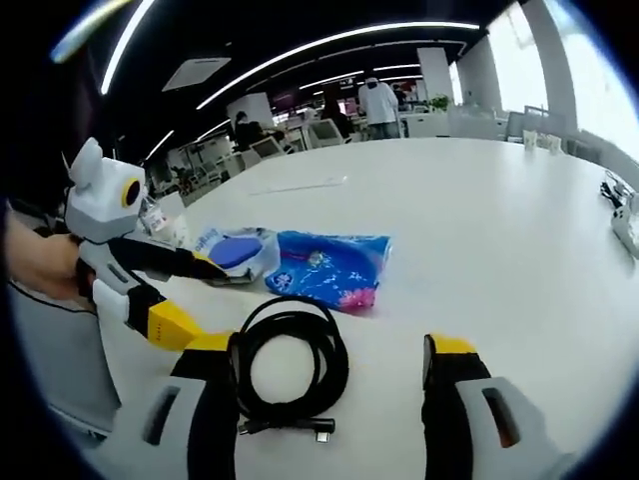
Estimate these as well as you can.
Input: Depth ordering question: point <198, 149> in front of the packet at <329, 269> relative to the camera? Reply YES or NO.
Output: NO.
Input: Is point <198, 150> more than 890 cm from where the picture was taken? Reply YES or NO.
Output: NO.
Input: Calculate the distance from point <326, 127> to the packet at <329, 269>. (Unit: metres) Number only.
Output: 2.654
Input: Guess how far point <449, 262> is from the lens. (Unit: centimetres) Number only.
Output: 19.9
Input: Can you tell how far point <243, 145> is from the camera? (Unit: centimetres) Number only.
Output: 306.6
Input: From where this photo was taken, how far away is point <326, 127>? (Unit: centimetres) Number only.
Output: 241.3
